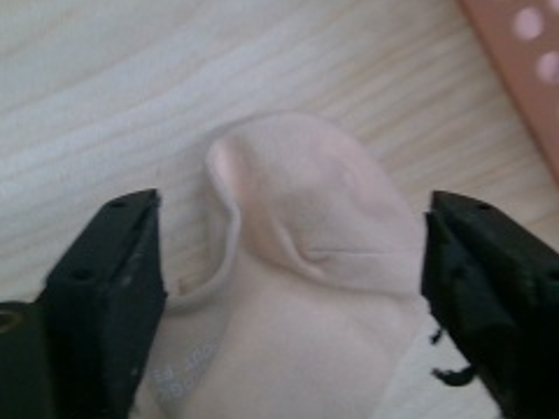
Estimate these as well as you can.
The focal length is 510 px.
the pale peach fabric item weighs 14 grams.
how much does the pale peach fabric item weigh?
it weighs 14 grams.
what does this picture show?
a pale peach piece of fabric, possibly a sock, lies on a light wooden surface between two black gripper fingers.
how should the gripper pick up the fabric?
pinch a raised fold gently and lift slowly so it doesn't slip.
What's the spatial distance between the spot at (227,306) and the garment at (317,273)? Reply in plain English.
Around 1.1 inches, point to point.
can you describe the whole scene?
a crumpled, pale pinkish cloth item with some faint printed lettering sits on a light wood-grain surface. black gripper fingers reach in from the left and right, and part of a reddish-brown item with pale pink spots shows in the top right corner. the picture is a bit blurry.
